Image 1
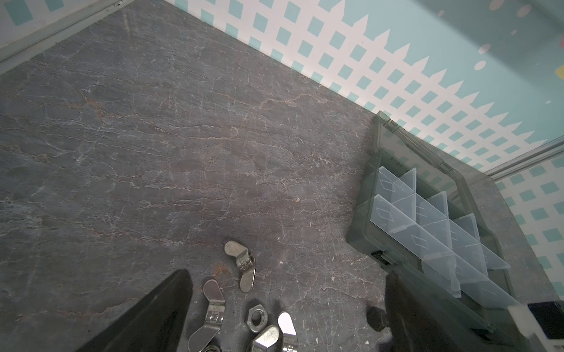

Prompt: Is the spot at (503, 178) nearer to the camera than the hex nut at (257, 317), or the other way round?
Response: It looks like the hex nut at (257, 317) is nearer.

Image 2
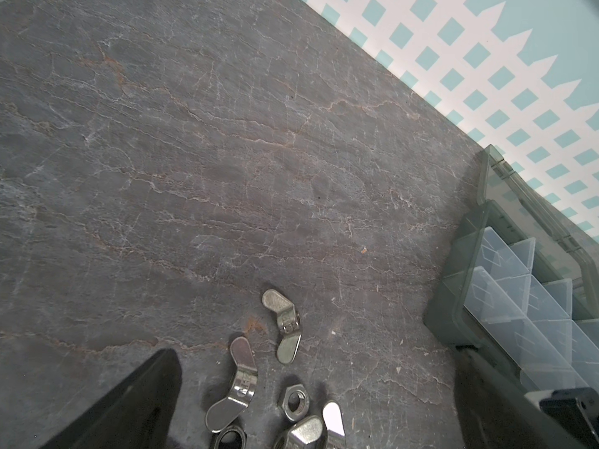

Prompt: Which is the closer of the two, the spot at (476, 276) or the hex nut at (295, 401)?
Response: The nearer one is the hex nut at (295, 401).

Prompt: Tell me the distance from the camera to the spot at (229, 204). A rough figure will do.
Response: I'd say 260 mm.

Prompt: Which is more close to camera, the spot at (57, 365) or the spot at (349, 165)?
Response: Should be the spot at (57, 365).

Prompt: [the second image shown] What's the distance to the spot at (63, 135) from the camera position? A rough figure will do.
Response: 224 mm.

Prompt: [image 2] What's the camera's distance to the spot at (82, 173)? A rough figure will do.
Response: It's about 220 mm away.

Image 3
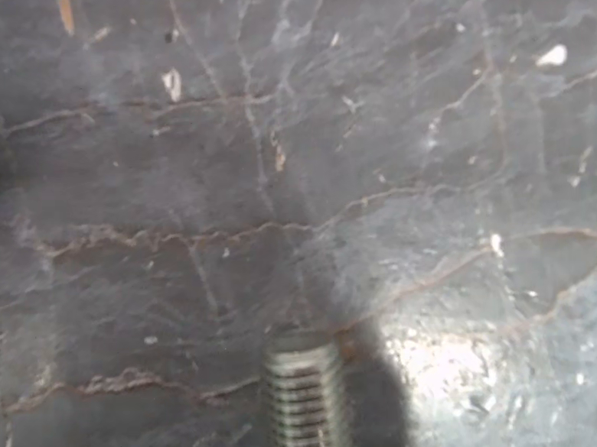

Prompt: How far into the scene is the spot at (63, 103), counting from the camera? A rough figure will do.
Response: Looks like 87 mm.

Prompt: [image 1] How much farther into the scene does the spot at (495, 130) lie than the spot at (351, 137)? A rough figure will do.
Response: That's about 144 mm.

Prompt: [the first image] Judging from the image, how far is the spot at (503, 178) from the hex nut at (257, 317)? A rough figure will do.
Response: About 933 mm, straight-line.

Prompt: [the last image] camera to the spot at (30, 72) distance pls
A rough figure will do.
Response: The spot at (30, 72) sits about 85 mm away.

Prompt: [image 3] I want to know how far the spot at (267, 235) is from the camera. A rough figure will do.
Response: It's about 98 mm away.

